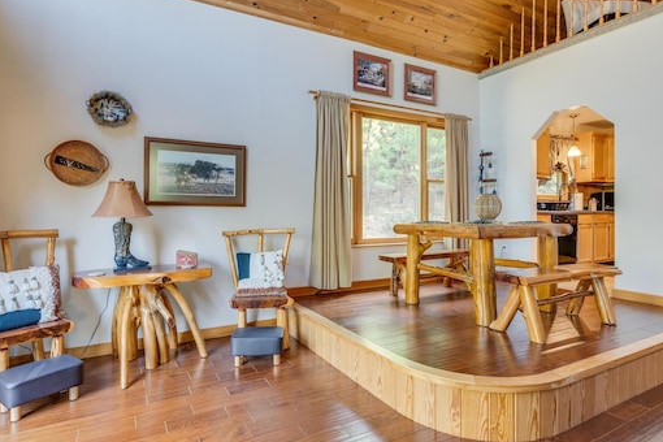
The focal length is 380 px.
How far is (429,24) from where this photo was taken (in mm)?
4332

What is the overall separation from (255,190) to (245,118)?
688 millimetres

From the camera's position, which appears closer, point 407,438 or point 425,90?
point 407,438

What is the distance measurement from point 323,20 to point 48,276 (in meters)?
3.35

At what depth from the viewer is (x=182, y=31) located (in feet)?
10.8

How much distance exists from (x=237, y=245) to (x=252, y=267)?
1.33ft

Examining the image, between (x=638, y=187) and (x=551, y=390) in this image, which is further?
(x=638, y=187)

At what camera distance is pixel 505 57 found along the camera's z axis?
5.05 meters

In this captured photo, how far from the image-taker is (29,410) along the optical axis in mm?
2244

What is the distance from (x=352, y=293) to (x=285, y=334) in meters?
1.16

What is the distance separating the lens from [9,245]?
270 cm

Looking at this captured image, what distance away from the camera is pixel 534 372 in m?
2.08

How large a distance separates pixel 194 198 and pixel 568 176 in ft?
21.0

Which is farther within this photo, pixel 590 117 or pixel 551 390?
pixel 590 117

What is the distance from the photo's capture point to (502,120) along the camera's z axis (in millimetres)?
4967

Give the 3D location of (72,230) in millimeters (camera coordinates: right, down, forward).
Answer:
(-2016, 73, 2935)

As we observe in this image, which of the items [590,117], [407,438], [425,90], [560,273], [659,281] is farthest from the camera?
[590,117]

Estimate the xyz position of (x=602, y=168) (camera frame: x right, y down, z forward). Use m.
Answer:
(4.78, -0.94, 6.67)

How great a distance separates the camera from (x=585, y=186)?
6.92 meters

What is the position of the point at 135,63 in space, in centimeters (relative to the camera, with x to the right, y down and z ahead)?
(-164, -133, 313)

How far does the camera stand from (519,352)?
7.82 ft

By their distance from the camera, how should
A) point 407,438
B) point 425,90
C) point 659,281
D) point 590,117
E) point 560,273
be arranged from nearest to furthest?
point 407,438 < point 560,273 < point 659,281 < point 425,90 < point 590,117

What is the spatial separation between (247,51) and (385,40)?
65.9 inches
